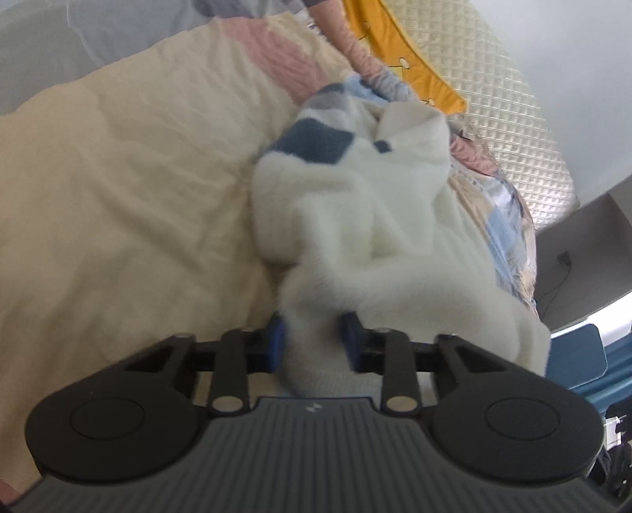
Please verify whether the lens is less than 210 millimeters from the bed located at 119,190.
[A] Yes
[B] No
[A] Yes

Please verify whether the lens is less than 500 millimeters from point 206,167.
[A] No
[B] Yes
[B] Yes

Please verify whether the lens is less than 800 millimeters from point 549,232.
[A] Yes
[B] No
[B] No

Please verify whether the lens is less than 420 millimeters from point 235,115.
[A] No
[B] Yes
[B] Yes

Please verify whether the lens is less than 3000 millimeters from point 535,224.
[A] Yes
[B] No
[A] Yes

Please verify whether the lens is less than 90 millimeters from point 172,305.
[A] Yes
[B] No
[B] No

